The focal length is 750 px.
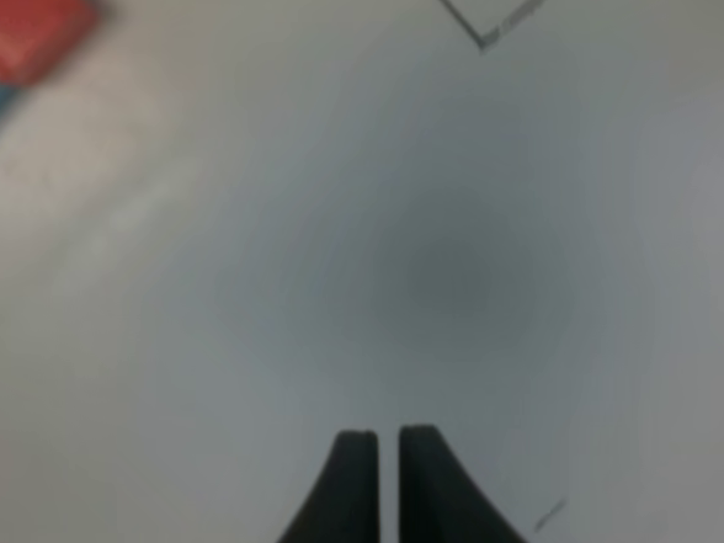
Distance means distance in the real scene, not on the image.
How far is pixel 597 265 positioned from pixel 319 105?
14.9 centimetres

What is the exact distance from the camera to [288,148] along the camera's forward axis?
1.034ft

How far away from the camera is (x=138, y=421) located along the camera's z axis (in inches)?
12.69

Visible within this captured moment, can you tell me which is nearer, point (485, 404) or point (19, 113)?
point (19, 113)

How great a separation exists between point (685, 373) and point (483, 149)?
0.153 metres

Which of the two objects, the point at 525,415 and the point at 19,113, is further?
the point at 525,415

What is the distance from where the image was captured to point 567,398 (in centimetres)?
36.2

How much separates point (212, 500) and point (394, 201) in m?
0.156

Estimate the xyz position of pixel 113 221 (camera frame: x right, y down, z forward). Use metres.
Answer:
(-0.101, -0.021, 0.307)

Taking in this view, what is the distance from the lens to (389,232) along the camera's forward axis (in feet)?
1.084

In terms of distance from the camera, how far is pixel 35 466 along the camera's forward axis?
12.49 inches

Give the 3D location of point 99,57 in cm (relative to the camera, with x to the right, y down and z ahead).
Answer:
(-10.3, -8.4, 29.5)

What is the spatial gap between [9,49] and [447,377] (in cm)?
22.3

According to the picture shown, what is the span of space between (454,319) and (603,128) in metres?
0.109

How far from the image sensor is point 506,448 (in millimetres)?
360

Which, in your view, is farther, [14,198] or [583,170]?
[583,170]

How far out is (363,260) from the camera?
0.330 meters

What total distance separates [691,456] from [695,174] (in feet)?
0.461

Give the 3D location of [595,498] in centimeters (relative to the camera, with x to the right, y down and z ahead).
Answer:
(11.5, 11.2, 37.4)

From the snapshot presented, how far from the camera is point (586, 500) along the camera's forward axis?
0.374 meters

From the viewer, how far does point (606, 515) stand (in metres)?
0.377
